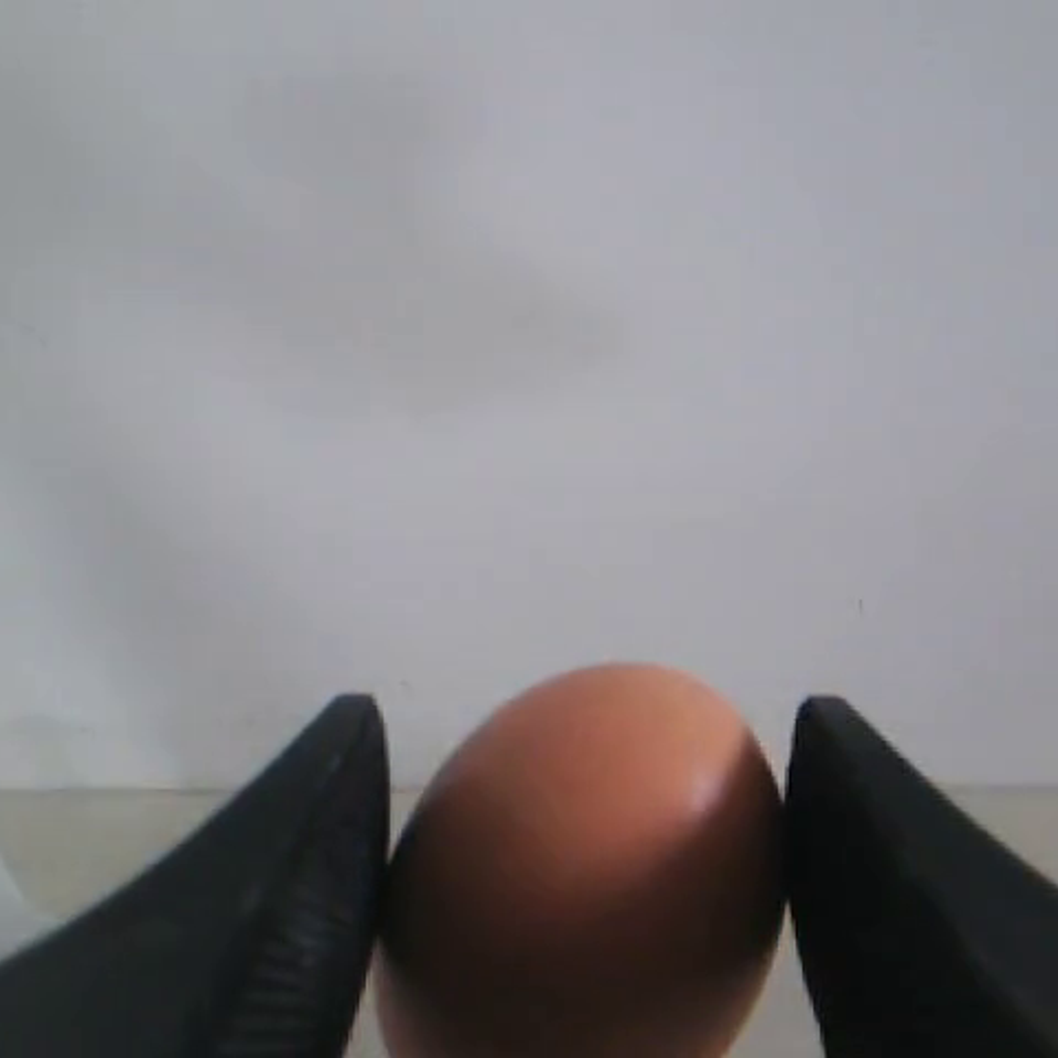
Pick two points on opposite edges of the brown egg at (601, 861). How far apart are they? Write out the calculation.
True size ≈ 3.9 cm
Edge pixels: (395, 861), (779, 861)
Apparent size = 779 − 395 = 384 px
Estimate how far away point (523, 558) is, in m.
0.478
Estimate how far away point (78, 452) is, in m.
0.499
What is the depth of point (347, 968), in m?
0.102
